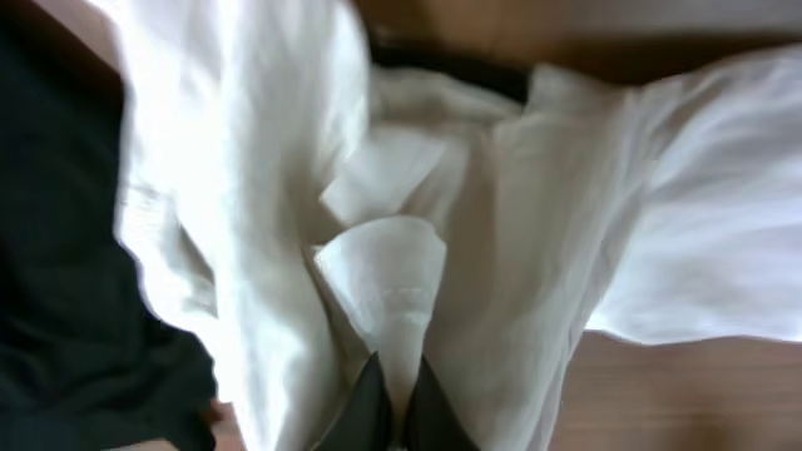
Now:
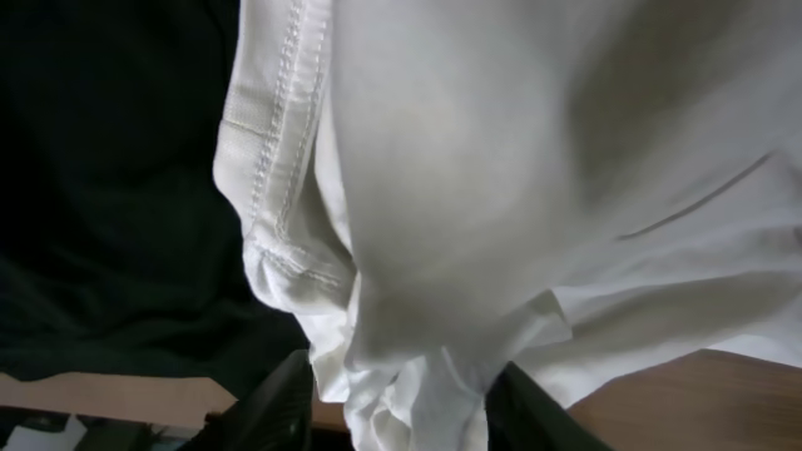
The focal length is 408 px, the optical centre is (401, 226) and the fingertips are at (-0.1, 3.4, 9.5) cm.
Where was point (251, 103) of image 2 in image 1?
[139, 192]
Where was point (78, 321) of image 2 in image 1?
[29, 393]
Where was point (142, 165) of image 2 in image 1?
[78, 245]
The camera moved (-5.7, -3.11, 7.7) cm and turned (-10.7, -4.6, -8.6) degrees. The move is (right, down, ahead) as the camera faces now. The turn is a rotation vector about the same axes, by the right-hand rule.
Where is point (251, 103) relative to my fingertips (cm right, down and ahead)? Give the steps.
Match in image 1: (139, 192)
Lens distortion: small
Without the rotation = (139, 192) rotated by (10.7, 4.6, 8.6) degrees = (187, 80)
Parallax in x = 187 - 251 = -64 px
Pixels from centre = 187 - 401 = -214 px
Depth = (focal length * move right - pixels from centre * move ahead) / parallax = (408 * (-5.7) - (-214) * 7.7) / (-64) = (-2325.6 - (-1647.8)) / (-64) = -677.8 / (-64) = 10.6 cm
Right of the camera = (x - centre x) * depth / focal length = (251 - 401) * 10.6 / 408 = -3.9 cm
Down from the camera = (y - centre y) * depth / focal length = (103 - 226) * 10.6 / 408 = -3.2 cm
From the fingertips = (right, down, depth) - fingertips = (-3.9, -3.2, 10.6) - (-0.1, 3.4, 9.5) = (-3.8, -6.6, 1.1) cm
Is that point where the fingertips would close? no
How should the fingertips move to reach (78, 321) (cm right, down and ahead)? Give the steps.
Match in image 1: (29, 393)
Lens distortion: small
Without the rotation = (29, 393) rotated by (10.7, 4.6, 8.6) degrees = (86, 254)
Parallax in y = 254 - 321 = -67 px
Pixels from centre = 254 - 226 = 28 px
Depth = (focal length * move down - pixels from centre * move ahead) / parallax = (408 * (-3.11) - 28 * 7.7) / (-67) = (-1268.88 - 215.6) / (-67) = -1484.48 / (-67) = 22.2 cm
Right of the camera ~ -17.8 cm
Down from the camera ~ 5.2 cm
From the fingertips = (right, down, depth) - fingertips = (-17.8, 5.2, 22.2) - (-0.1, 3.4, 9.5) = (-17.7, 1.8, 12.7) cm
Is that point where the fingertips would close? no
